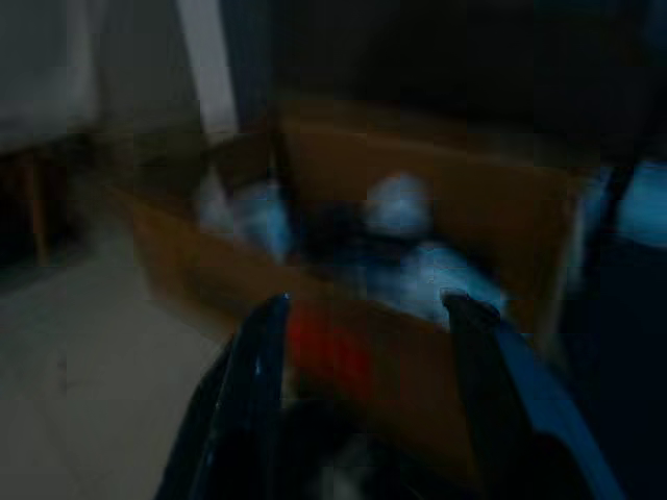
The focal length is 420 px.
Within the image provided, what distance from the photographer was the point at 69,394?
925 millimetres

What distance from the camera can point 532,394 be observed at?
2.70 inches

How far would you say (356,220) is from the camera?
52.2 centimetres

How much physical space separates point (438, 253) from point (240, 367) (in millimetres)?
448

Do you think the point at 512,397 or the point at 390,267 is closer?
the point at 512,397

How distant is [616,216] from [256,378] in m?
0.56

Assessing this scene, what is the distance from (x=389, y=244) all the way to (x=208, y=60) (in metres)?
0.74

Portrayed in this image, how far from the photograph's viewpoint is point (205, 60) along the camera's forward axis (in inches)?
39.45

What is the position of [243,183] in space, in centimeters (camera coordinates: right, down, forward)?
(-13.5, -9.3, 65.4)

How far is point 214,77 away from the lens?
100.9cm

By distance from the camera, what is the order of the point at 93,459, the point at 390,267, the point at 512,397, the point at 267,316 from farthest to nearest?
the point at 93,459 > the point at 390,267 > the point at 267,316 > the point at 512,397

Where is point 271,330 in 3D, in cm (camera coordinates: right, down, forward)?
(-1.2, 1.8, 8.9)

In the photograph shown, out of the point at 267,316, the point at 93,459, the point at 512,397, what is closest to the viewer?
the point at 512,397

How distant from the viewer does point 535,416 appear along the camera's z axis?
6.6 cm

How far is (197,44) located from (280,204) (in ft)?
2.12

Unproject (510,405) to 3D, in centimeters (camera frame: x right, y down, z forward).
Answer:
(3.1, 2.8, 7.1)

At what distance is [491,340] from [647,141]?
0.54 meters

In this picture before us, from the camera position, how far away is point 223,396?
0.07 metres

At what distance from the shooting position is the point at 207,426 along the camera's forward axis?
0.07 meters

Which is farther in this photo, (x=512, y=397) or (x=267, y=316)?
(x=267, y=316)

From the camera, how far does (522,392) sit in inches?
2.73
